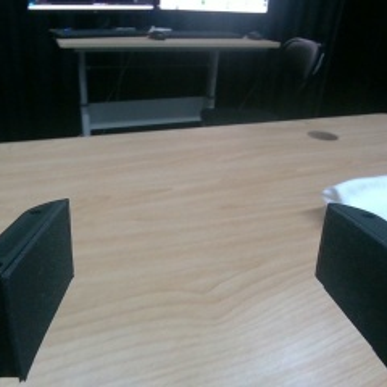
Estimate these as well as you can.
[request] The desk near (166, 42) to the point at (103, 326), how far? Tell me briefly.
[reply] Around 150.4 centimetres, point to point.
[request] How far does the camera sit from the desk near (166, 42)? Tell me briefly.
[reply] The camera is 152.8 centimetres from the desk near (166, 42).
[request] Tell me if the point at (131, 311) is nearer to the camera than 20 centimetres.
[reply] No
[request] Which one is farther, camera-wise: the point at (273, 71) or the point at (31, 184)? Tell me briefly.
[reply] The point at (273, 71) is deeper.
